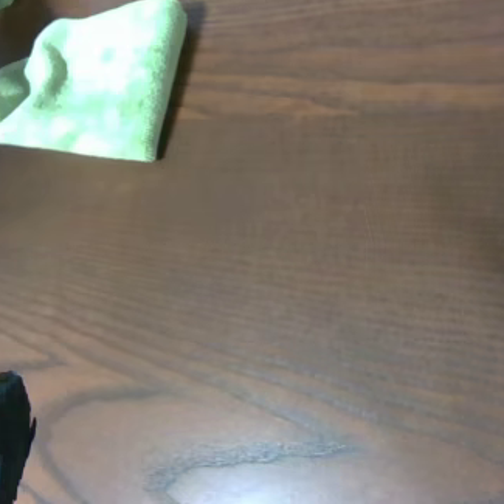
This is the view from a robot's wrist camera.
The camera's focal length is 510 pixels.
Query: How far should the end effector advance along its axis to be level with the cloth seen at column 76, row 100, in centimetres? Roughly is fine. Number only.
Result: 30
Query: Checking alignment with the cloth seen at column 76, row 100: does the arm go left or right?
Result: left
